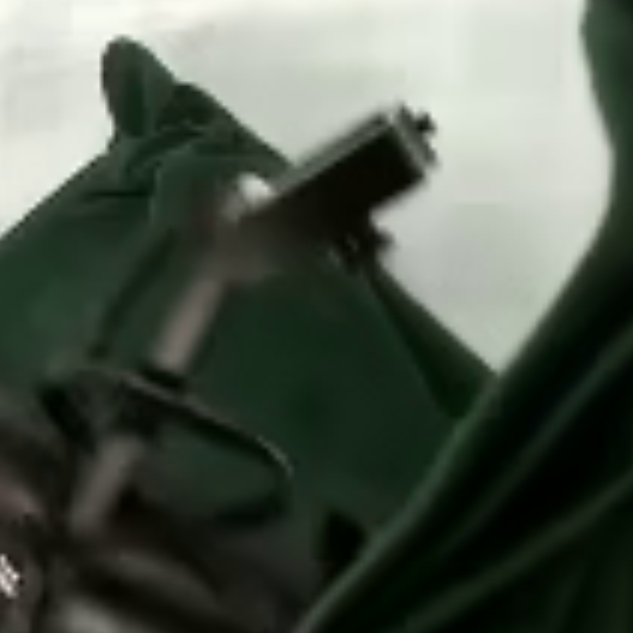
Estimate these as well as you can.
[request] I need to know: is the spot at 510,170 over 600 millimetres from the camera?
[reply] No
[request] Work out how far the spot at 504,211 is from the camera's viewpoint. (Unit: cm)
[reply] 48.3
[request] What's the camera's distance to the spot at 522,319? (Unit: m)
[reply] 0.471
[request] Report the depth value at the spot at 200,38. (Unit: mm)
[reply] 569
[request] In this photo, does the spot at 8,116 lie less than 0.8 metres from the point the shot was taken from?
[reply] Yes
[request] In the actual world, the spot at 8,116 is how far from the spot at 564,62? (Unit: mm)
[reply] 260
